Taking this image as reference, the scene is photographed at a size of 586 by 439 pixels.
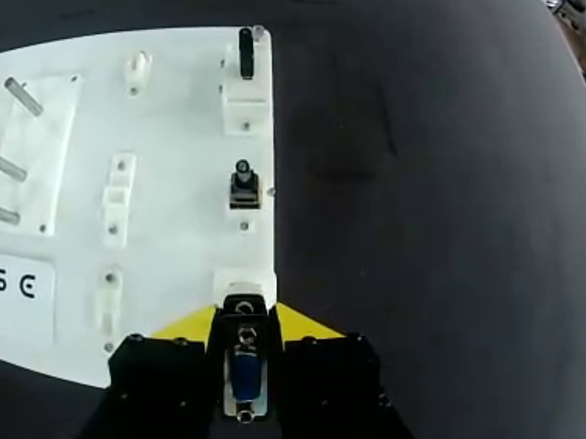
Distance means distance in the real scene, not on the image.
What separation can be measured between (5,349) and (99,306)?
0.287ft

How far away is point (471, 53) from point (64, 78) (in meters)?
0.356

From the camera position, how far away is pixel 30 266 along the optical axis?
0.529ft

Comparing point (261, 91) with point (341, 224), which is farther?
point (341, 224)

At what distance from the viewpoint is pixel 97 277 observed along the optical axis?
0.559ft

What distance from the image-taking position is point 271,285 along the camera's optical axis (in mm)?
186

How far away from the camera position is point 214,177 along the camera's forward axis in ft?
0.631

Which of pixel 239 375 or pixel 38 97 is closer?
pixel 239 375

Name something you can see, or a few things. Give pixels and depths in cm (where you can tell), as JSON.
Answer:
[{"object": "multi-pin plug", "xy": [242, 378], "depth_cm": 9.9}, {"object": "white socket block", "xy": [242, 281]}]

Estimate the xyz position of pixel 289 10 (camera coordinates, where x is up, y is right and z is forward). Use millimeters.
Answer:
(173, 1, 236)

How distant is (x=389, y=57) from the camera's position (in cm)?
24.0

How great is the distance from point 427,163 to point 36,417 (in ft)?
1.104

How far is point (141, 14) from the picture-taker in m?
0.216

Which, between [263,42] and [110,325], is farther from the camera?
[263,42]

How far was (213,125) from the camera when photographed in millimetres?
198

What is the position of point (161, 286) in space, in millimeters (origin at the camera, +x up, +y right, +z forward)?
(-40, -74, 177)

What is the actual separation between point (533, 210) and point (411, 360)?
0.555ft

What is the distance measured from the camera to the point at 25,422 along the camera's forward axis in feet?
0.471
